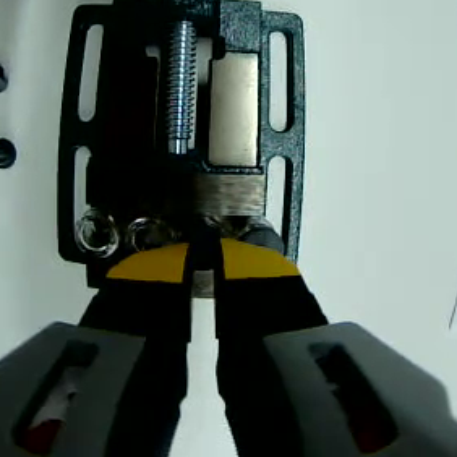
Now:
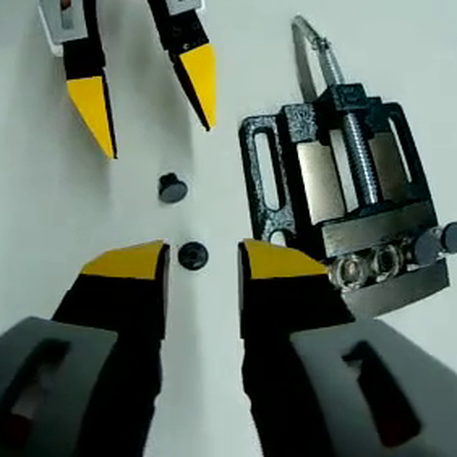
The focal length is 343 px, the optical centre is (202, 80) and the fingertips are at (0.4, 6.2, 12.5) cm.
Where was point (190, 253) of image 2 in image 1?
out of view
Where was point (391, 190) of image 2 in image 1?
[218, 139]
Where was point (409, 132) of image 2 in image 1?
[299, 59]
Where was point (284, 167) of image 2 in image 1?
[106, 73]
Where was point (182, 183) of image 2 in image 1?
[4, 76]
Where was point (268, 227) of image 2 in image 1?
[74, 141]
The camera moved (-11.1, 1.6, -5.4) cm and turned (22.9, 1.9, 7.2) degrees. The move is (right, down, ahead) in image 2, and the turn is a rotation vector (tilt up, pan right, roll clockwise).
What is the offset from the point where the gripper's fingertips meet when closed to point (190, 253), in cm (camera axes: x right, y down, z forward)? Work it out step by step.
Same point in image 1: out of view, so can't triangulate
Estimated depth ~ 19.2 cm
Right of the camera ~ -0.7 cm
Down from the camera ~ 10.7 cm
Offset = (right, down, depth) - fingertips = (-0.7, 10.7, 19.2) - (0.4, 6.2, 12.5) = (-1.1, 4.5, 6.7) cm
Between the fingers? no
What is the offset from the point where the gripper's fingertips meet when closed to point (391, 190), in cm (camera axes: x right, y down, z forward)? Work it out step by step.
Same point in image 1: (218, 139)
Lens distortion: too large to triangulate
Estimated depth ~ 19.2 cm
Right of the camera ~ 12.4 cm
Down from the camera ~ 7.2 cm
Offset = (right, down, depth) - fingertips = (12.4, 7.2, 19.2) - (0.4, 6.2, 12.5) = (12.0, 1.0, 6.7) cm
Between the fingers? no
